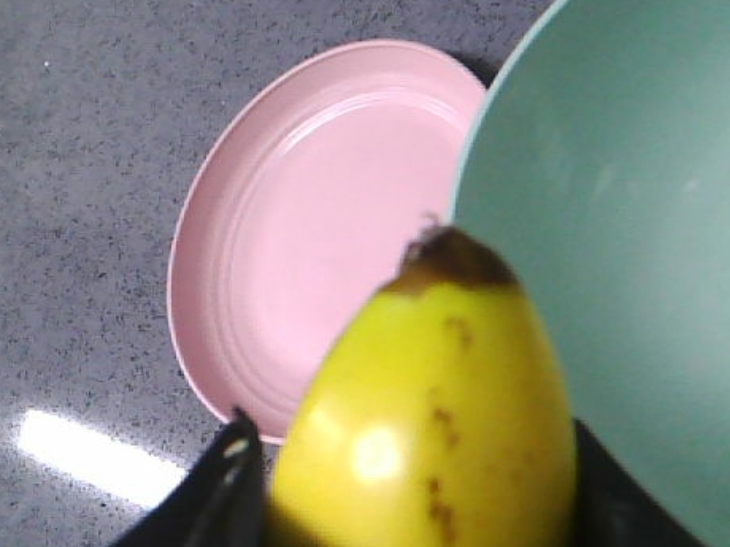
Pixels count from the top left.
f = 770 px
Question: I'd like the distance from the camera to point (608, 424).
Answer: 24.5 cm.

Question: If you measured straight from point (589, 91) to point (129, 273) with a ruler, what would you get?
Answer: 31.0 cm.

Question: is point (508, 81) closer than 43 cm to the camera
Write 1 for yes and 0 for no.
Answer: 1

